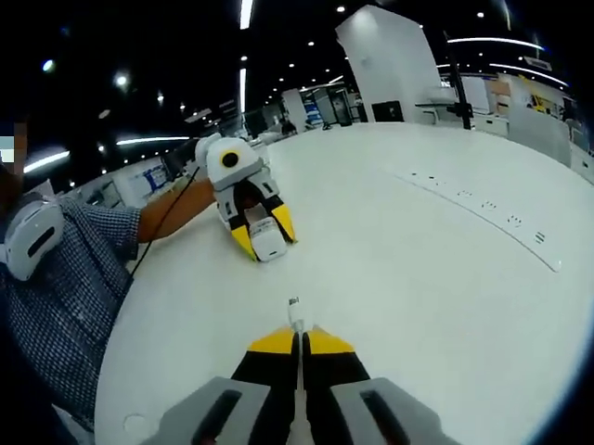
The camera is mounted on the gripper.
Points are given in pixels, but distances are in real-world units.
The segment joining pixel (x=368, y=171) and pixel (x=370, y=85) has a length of 295cm.
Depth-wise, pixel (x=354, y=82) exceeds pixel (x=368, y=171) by 213cm.
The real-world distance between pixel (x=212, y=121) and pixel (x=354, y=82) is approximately 514cm.
